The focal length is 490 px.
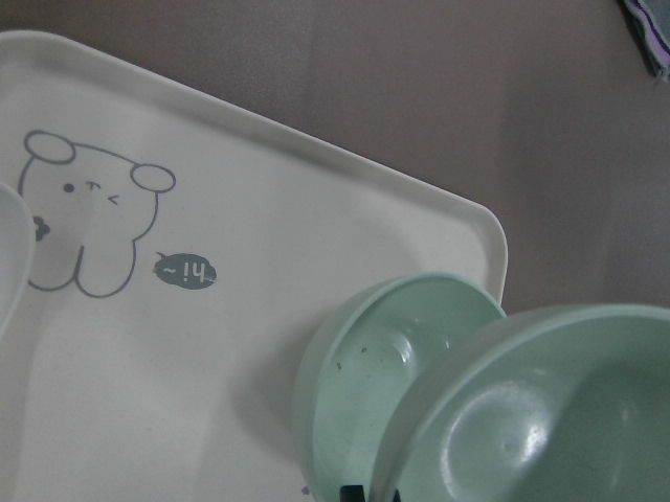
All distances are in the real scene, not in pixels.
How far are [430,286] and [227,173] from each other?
113 millimetres

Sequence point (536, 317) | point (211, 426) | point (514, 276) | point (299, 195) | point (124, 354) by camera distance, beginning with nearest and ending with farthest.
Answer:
point (536, 317), point (124, 354), point (211, 426), point (299, 195), point (514, 276)

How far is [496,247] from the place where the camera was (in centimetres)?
32.9

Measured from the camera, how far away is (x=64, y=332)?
200mm

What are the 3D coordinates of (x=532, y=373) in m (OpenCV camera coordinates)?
(0.078, 0.048, 0.194)

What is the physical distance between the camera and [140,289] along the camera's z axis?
0.216 m

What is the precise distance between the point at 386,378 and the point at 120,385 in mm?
139

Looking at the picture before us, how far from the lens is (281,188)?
0.823 ft

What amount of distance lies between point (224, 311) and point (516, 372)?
5.28 inches

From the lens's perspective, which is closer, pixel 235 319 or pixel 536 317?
pixel 536 317

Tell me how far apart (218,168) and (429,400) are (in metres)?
0.148

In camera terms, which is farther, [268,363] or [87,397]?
[268,363]

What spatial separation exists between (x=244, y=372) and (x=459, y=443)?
0.106 m

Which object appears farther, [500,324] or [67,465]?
[67,465]

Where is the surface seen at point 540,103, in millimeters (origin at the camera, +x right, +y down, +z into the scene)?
(152, -112, 361)

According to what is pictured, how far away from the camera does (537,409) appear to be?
20.0cm

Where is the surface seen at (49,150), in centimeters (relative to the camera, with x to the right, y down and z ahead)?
(-11.6, -4.2, 19.7)

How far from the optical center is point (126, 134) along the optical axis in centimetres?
21.2

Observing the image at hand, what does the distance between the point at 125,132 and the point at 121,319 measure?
0.267ft

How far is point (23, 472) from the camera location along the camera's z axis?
192mm

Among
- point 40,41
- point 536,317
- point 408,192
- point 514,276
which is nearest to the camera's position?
point 536,317

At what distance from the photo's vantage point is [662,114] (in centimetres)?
45.4

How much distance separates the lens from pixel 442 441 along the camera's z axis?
0.196 metres
